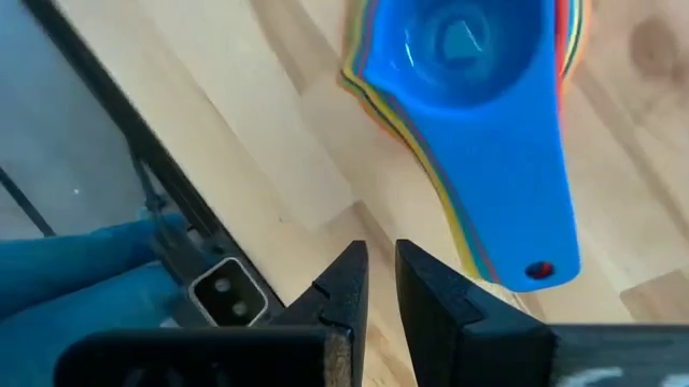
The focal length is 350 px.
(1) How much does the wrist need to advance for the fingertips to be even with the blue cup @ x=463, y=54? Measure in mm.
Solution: 30 mm
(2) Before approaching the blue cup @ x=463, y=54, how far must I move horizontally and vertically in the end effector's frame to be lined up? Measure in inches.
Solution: Right 1.1 in / up 2.3 in
